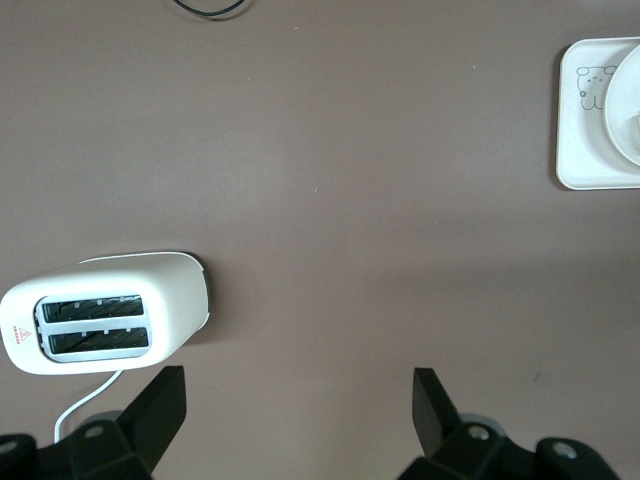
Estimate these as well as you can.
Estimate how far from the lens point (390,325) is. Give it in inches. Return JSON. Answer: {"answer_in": 24.9}
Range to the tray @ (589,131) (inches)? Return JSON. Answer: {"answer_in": 23.1}
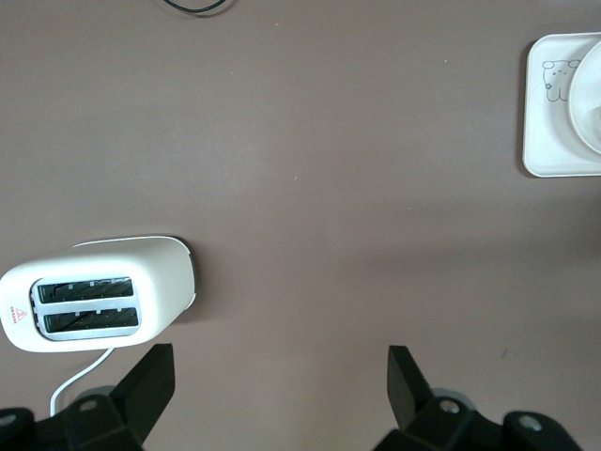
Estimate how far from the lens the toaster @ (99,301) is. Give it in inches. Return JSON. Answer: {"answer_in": 19.5}
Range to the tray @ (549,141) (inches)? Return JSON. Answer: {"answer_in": 23.1}
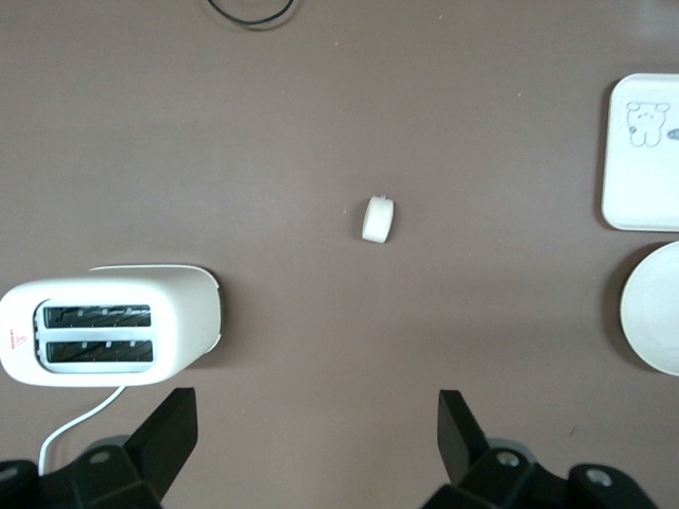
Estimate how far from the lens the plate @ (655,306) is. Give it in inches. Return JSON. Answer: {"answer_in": 23.7}
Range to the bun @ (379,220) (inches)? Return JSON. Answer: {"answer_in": 22.6}
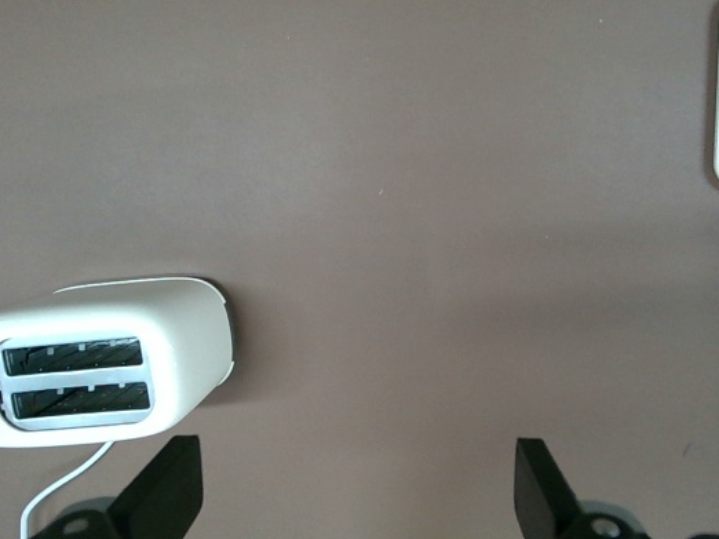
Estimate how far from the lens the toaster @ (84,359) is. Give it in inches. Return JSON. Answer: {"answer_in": 20.9}
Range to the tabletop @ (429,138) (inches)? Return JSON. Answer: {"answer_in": 23.3}
